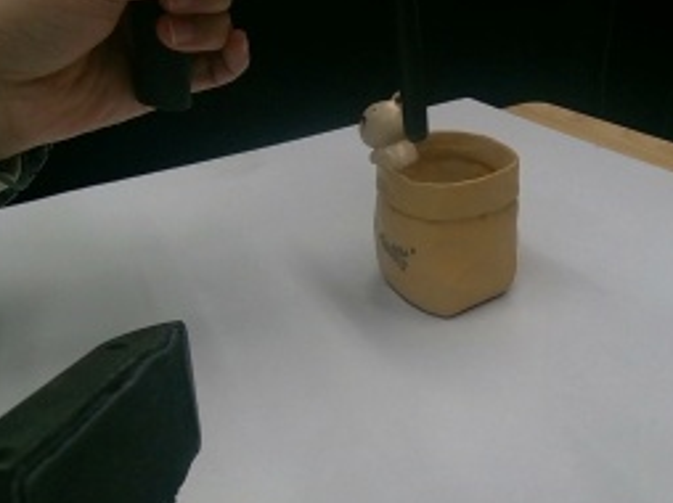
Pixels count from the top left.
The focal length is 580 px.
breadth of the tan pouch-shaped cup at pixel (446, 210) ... 7 cm
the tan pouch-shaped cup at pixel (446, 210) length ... 11 cm
